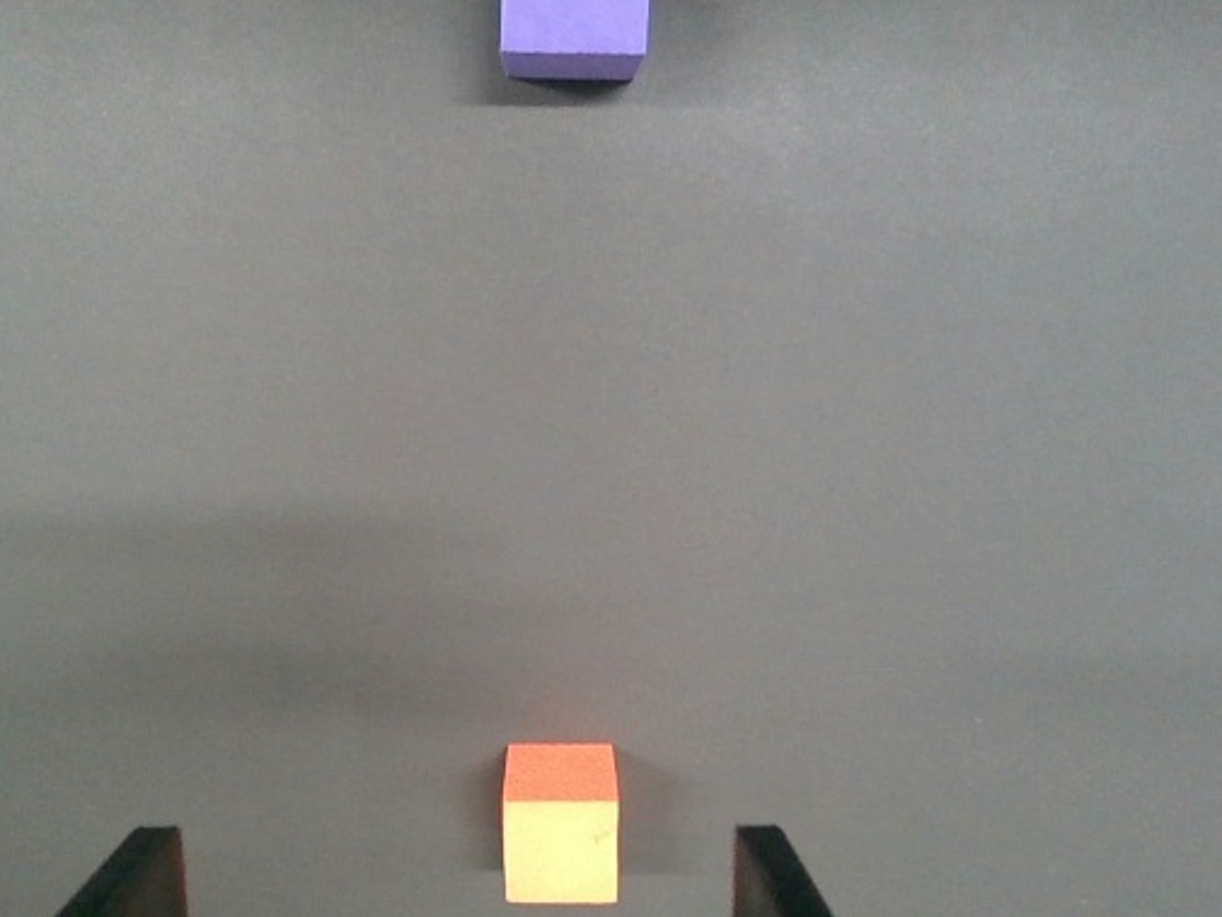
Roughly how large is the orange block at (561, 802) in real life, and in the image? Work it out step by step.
Actual span ≈ 8.3 cm
Opposite edges: (561, 744), (561, 901)
Apparent span = 901 - 744 = 157 px
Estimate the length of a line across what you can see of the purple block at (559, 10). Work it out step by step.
Actual span ≈ 6.0 cm
Opposite edges: (501, 9), (646, 13)
Apparent span = √((646 - 501)² + (13 - 9)²) = 145 px
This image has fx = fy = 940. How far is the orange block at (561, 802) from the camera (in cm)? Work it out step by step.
Depth = focal length · actual span / apparent span = 940 · 8.3 / 157 = 49.7 cm
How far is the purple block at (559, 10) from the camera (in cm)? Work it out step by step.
Depth = focal length · actual span / apparent span = 940 · 6.0 / 145 = 38.9 cm
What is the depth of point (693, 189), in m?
0.46
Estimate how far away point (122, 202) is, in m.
0.47
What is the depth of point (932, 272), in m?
0.46
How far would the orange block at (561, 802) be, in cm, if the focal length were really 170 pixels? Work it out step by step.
Depth = focal length · actual span / apparent span = 170 · 8.3 / 157 = 9.0 cm
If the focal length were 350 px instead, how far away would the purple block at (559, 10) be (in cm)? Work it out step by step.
Depth = focal length · actual span / apparent span = 350 · 6.0 / 145 = 14.5 cm
